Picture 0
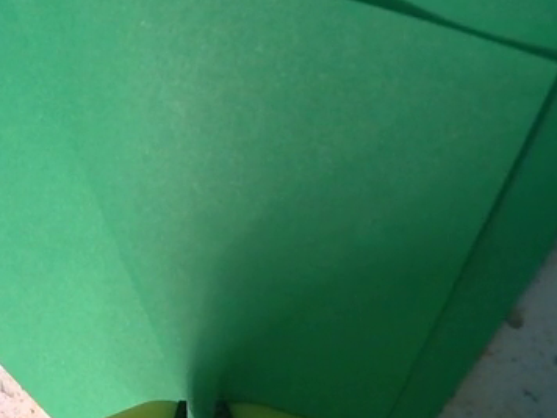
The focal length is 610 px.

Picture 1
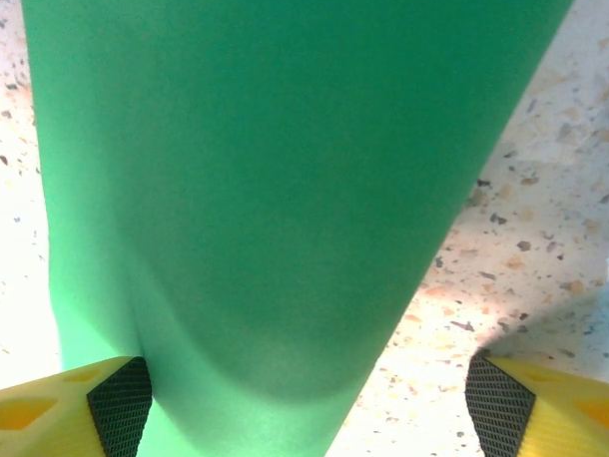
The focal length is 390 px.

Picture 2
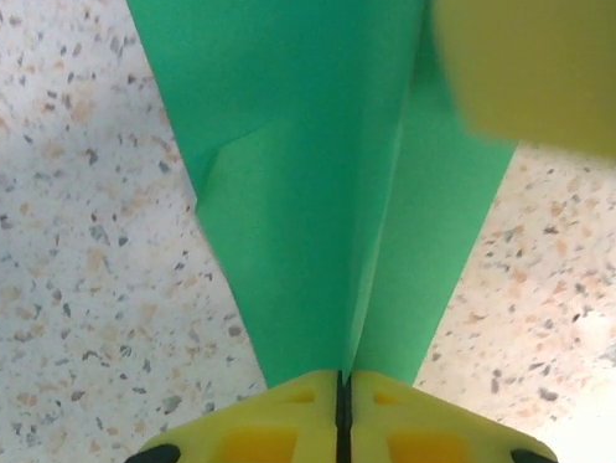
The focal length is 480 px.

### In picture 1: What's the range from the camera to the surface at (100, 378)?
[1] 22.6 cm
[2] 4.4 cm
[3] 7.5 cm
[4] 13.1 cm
3

